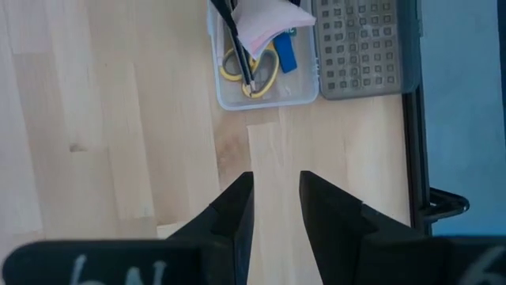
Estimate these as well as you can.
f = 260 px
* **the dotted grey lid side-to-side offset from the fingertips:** Right: 140 millimeters.
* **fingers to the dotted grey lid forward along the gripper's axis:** 296 millimeters.
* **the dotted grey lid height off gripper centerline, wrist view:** Up: 66 millimeters.
